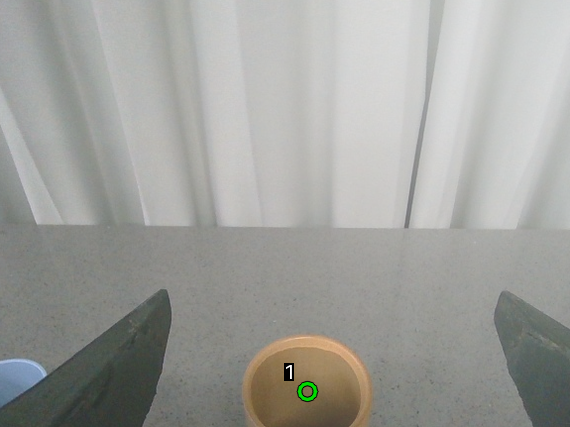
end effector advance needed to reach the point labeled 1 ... 11 centimetres
